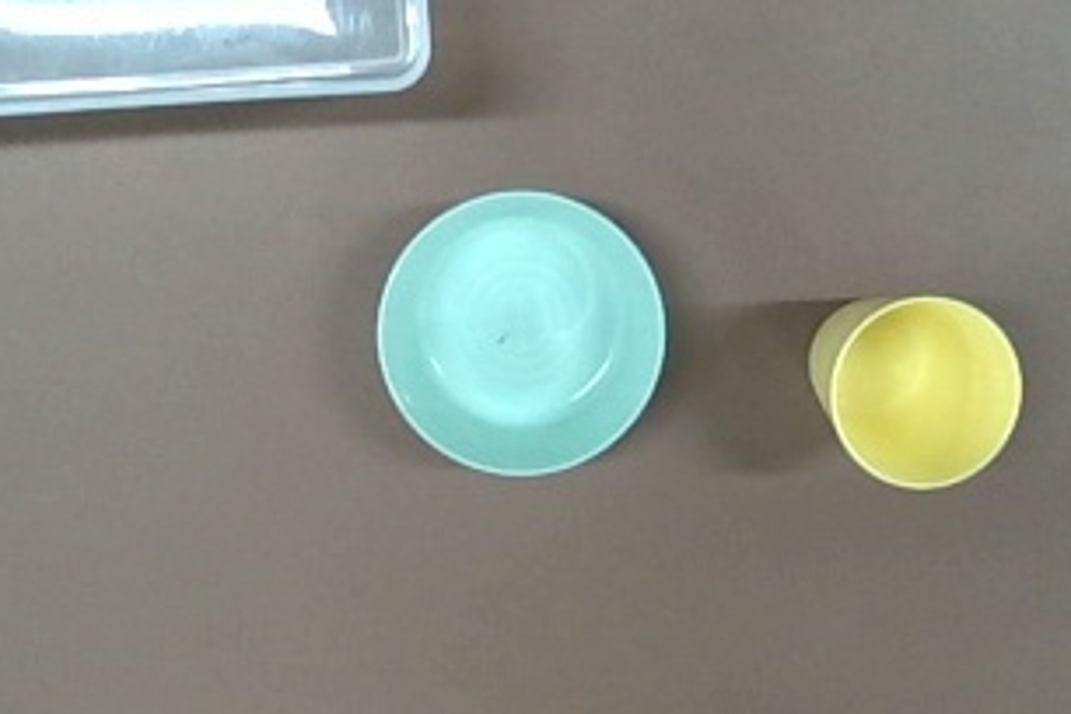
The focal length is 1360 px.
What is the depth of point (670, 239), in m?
0.603
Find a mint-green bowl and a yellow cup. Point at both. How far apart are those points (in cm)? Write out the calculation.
Mint-green bowl: at (523, 323), depth ≈ 60.5 cm
Yellow cup: at (915, 376), depth ≈ 57.0 cm
Offset in the image plane ≈ 16.7 cm
Depth offset = 60.5 - 57.0 = 3.5 cm
Total distance = √(offset in the image plane² + depth offset²) = √(16.7² + 3.5²) = 17.1 cm
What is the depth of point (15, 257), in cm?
59.5
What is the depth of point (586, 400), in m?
0.600
